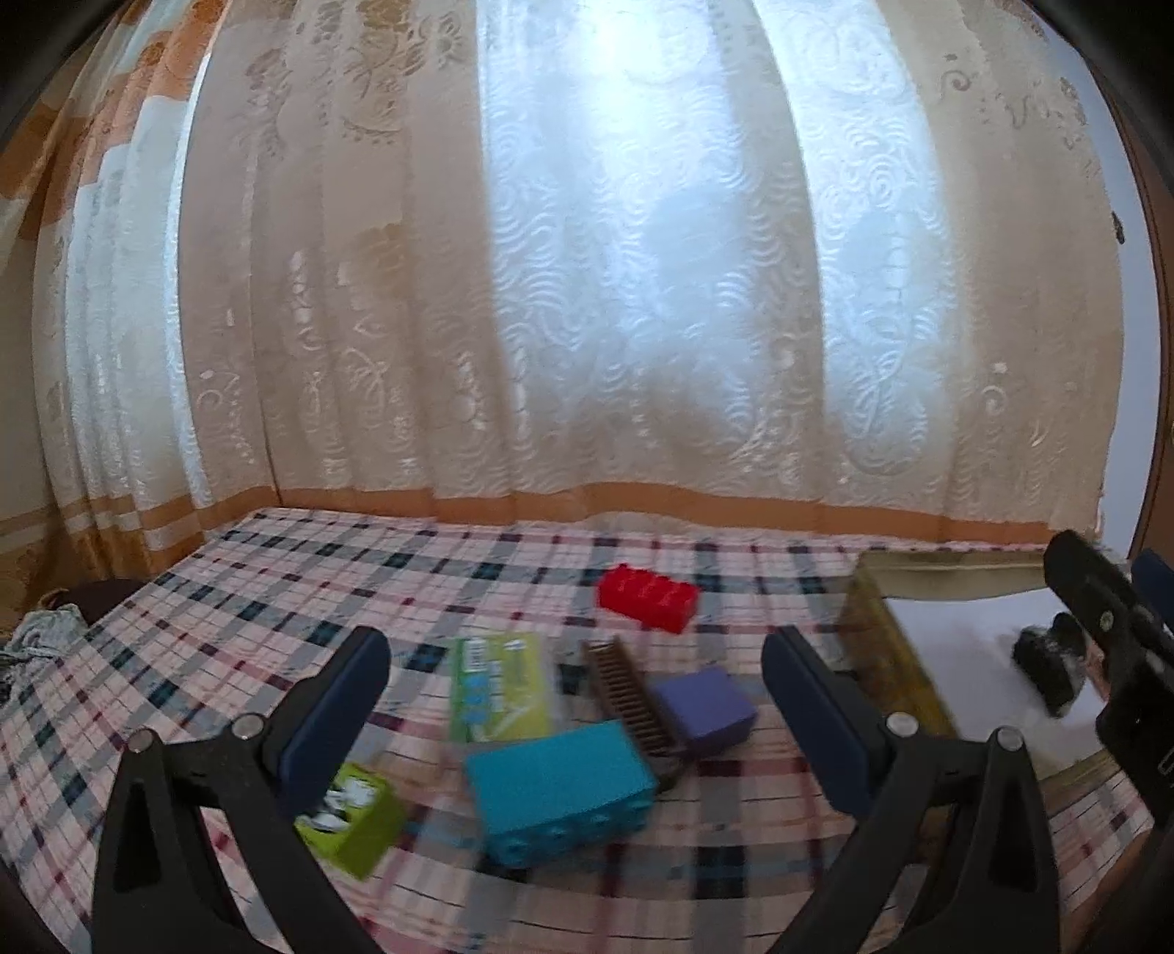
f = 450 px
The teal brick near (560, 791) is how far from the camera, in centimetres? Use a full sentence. The teal brick near (560, 791) lies at roughly 13.7 centimetres from the camera.
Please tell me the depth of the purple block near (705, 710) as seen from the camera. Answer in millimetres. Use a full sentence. Along the camera's viewing axis, the purple block near (705, 710) is 185 millimetres out.
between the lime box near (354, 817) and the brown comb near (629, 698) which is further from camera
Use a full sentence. Between the lime box near (354, 817) and the brown comb near (629, 698), the greater distance from the camera belongs to the brown comb.
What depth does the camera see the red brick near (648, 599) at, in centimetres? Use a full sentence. Looking through the camera, the red brick near (648, 599) is about 27.7 centimetres away.
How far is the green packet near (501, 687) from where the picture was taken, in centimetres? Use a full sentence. Measured from the camera, the green packet near (501, 687) is 19.2 centimetres away.
